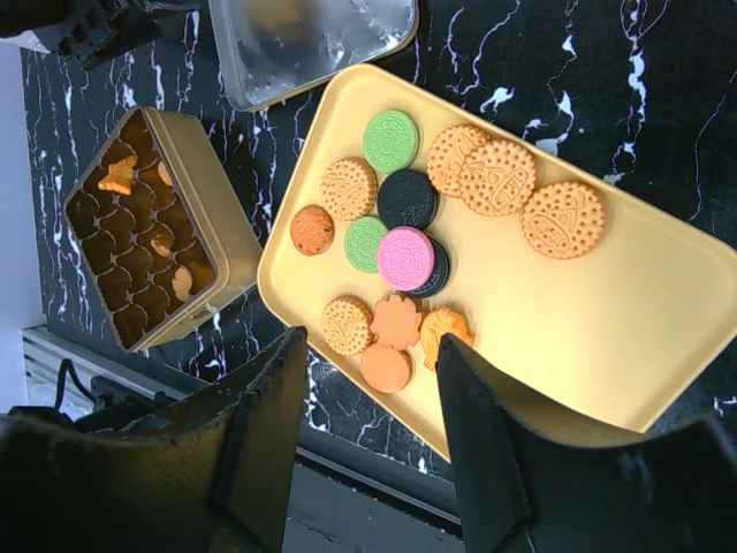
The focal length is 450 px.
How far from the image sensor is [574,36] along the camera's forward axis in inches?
10.44

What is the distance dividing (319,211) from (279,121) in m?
0.090

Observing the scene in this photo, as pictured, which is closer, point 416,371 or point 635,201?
point 635,201

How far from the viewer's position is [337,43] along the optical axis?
0.345 meters

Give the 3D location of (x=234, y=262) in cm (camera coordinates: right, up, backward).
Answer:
(-11.9, 1.7, -38.6)

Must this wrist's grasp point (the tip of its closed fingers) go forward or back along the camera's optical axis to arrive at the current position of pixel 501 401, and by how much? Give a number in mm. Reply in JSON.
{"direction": "back", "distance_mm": 64}

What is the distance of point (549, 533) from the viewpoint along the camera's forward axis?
0.060m

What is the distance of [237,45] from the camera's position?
1.302ft

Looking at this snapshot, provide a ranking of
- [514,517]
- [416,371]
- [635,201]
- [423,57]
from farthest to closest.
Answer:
[416,371], [423,57], [635,201], [514,517]

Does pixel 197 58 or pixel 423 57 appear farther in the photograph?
pixel 197 58

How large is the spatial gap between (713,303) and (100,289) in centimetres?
51.9

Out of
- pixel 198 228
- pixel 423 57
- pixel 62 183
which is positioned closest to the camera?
pixel 423 57

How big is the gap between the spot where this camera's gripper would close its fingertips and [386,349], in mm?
204

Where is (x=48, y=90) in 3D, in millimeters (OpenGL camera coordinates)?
(-410, 242, -564)

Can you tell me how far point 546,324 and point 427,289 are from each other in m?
0.082

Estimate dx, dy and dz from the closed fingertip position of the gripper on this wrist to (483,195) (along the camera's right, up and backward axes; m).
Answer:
(0.071, 0.074, -0.134)

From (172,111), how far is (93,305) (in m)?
0.294

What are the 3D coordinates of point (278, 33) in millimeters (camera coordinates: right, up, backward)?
(-79, 206, -373)

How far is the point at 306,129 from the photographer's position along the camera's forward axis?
373 mm

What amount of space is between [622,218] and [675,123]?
5.7 centimetres

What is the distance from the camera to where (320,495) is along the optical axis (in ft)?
1.397

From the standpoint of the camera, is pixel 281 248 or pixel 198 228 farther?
pixel 281 248

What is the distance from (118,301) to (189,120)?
19.9 centimetres

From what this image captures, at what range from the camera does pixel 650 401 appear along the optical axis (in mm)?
269

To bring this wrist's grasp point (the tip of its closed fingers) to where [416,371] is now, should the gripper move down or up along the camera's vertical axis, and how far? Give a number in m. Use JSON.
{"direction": "down", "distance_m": 0.050}

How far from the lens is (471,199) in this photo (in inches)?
11.21

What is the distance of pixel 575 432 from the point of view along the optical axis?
6.6 cm
